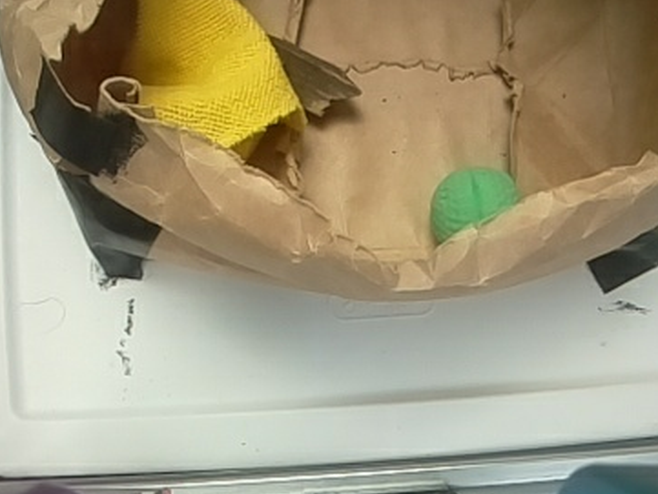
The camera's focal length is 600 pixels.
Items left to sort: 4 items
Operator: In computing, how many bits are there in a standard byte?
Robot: Eight bits
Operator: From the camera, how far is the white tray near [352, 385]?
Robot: 11.0 inches
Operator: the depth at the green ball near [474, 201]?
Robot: 10.1 inches
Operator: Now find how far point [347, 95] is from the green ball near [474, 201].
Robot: 3.0 inches
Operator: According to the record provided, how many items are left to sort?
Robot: There are 4 items left to sort.
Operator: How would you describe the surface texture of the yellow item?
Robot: Woven, ribbed fabric texture
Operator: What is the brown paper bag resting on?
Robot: A white surface
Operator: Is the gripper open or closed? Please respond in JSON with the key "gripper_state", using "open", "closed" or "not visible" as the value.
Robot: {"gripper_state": "not visible"}
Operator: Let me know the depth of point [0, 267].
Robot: 11.3 inches
